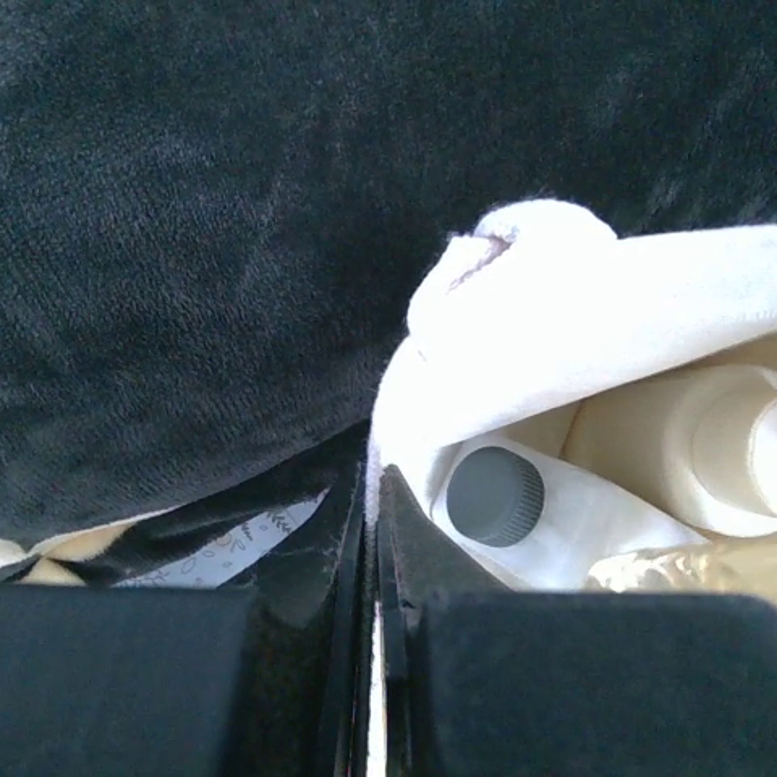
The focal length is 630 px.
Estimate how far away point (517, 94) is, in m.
0.152
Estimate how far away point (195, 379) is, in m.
0.175
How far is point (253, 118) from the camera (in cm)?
13.7
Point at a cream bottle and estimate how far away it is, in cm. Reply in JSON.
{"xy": [734, 449], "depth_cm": 21.3}
